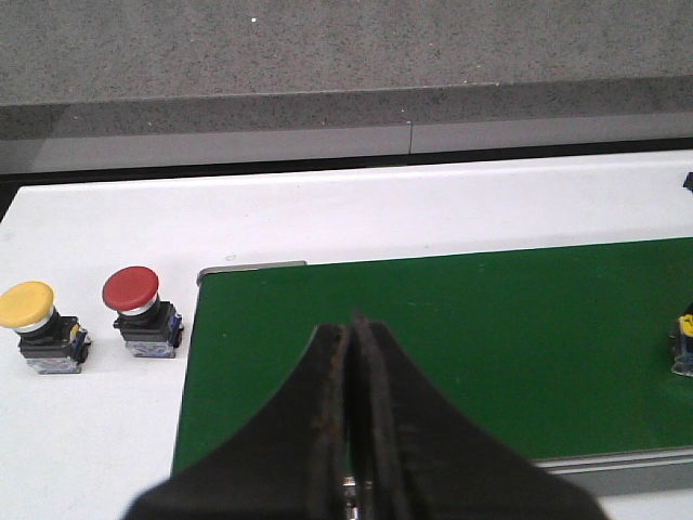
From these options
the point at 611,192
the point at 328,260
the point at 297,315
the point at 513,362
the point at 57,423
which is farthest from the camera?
the point at 611,192

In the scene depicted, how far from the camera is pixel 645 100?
0.512 meters

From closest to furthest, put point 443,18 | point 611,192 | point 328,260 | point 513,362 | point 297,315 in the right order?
1. point 513,362
2. point 297,315
3. point 328,260
4. point 611,192
5. point 443,18

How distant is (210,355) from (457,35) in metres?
0.414

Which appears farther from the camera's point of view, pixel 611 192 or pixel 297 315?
pixel 611 192

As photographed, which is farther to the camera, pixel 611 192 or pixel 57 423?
pixel 611 192

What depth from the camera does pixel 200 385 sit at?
328 mm

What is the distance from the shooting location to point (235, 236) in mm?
505

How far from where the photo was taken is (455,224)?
0.507 meters

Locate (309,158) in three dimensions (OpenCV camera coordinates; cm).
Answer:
(-4.1, -8.3, 56.7)

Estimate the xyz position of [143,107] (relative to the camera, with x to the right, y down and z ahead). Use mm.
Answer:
(-191, -120, 501)

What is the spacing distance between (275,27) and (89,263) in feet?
1.028

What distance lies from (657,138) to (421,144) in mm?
252

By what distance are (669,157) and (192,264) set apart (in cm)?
49.7

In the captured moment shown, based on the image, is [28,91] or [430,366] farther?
[28,91]

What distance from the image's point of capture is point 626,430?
0.974ft

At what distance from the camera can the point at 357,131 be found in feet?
1.768

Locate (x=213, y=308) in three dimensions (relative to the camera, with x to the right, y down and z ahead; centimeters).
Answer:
(-9.2, 5.0, 36.6)

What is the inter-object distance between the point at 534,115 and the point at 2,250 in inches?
20.61

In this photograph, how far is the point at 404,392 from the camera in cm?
7.6

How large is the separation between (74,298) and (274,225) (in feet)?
0.604

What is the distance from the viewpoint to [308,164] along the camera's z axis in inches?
22.45

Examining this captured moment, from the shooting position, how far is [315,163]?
0.570m
